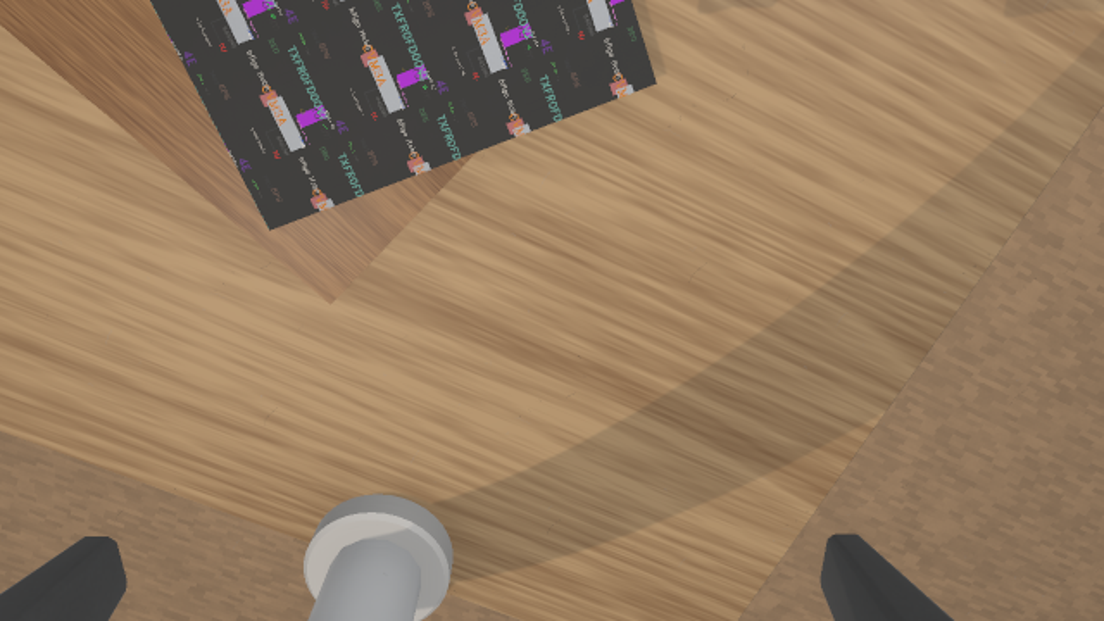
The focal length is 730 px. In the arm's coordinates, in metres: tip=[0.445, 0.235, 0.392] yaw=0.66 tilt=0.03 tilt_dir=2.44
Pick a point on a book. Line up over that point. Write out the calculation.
Book: at (392, 83)
Where the gripper would land: (524, 189)
Offset right in the picture ≈ -0.063 m
Offset up in the picture ≈ 0.054 m
Picture right, in the arm's axes = (cos(yaw), sin(yaw)) = (cos(0.66), sin(0.66)) = (0.790, 0.613)
Picture up, in the arm's axes = (-sin(yaw), cos(yaw)) = (-0.613, 0.790)
Move = offset right × picture right + offset up × picture up = -0.063 × (0.790, 0.613) + 0.054 × (-0.613, 0.790) = (-0.083, 0.004) m
Goal = tip + move = (0.445, 0.235) + (-0.083, 0.004) = (0.362, 0.239) m
Length of the move = √((-0.083)² + 0.004²) = 0.083 m
Lined up already (within 0.02 m)? 0.083 ≥ 0.02, so no
